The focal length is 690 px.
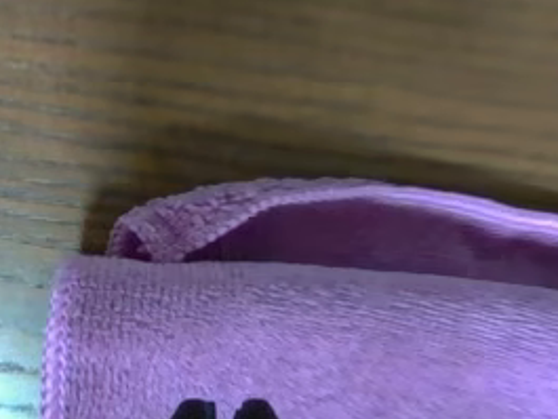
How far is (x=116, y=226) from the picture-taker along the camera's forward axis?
0.525 feet

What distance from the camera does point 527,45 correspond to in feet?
0.61

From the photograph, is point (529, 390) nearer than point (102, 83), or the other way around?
point (102, 83)

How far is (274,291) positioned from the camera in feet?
0.54

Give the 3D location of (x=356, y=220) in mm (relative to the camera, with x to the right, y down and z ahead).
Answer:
(19, 3, 176)

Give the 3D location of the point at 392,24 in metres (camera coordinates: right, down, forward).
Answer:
(0.028, -0.047, 0.176)

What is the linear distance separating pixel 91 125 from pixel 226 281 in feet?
0.16

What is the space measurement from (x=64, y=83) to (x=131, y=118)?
0.060 feet

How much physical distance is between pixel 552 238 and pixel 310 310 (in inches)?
2.72

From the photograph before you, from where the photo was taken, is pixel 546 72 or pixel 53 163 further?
pixel 546 72

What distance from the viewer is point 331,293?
0.552 ft

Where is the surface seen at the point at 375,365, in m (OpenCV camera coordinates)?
(0.024, 0.039, 0.175)

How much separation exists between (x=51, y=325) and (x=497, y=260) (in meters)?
0.12

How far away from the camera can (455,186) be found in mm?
187

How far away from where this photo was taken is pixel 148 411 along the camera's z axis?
16.3 centimetres

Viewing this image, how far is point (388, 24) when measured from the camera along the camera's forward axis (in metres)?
0.18

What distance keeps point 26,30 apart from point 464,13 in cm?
11.0

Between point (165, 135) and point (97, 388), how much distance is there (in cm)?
6.2

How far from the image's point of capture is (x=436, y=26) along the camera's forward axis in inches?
7.05

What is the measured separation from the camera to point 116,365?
0.16 meters

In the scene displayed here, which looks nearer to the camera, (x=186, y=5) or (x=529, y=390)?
(x=186, y=5)
